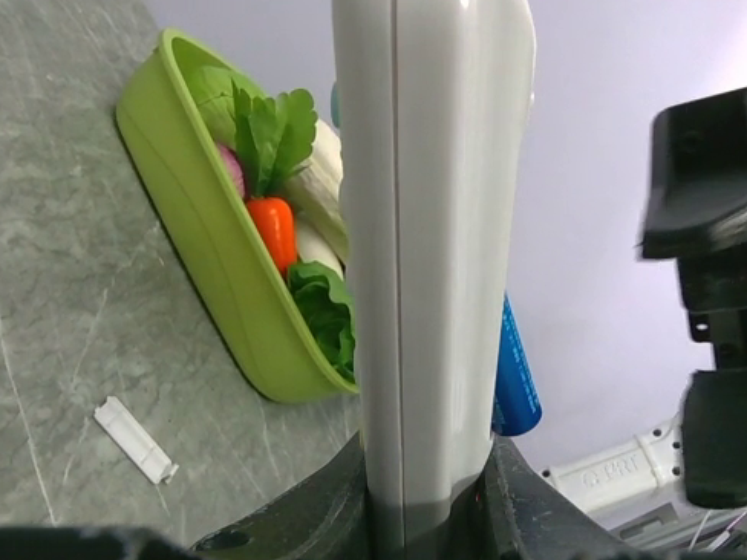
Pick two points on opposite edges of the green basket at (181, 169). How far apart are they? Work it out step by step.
Actual size ~ 30.3 cm
Opposite edges: (156, 50), (293, 401)
Size in the image = sqrt((293 - 156)**2 + (401 - 50)**2) = 377 px
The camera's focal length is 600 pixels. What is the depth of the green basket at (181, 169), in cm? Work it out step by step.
Depth = focal length * actual size / size in the image = 600 * 30.3 / 377 = 48.2 cm
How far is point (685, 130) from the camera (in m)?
0.158
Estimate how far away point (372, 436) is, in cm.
8.8
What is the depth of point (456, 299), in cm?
7.5
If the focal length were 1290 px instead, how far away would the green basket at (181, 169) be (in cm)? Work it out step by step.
Depth = focal length * actual size / size in the image = 1290 * 30.3 / 377 = 103.7 cm
